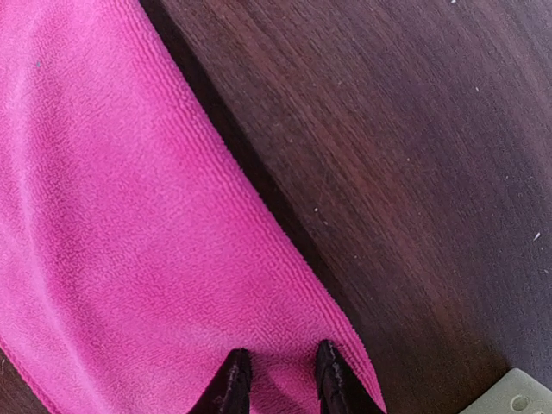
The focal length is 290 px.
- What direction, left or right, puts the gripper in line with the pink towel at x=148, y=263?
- That's left.
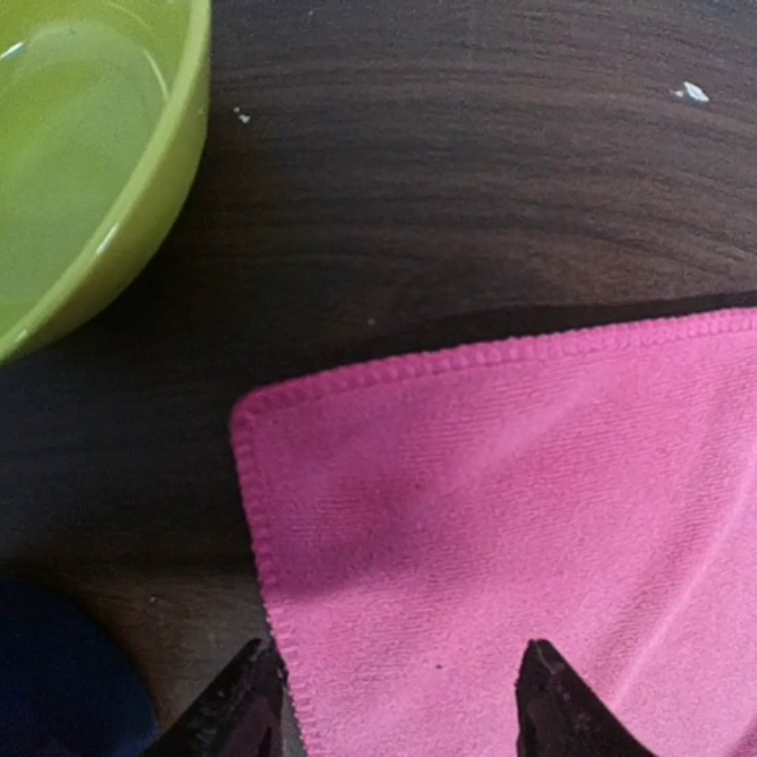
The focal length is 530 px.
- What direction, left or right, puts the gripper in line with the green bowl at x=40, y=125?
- That's left.
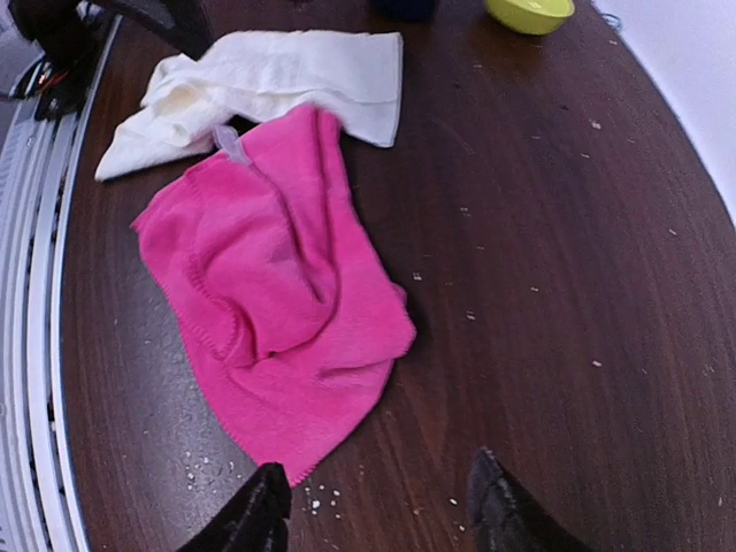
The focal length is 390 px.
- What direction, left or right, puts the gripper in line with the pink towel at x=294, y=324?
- That's left.
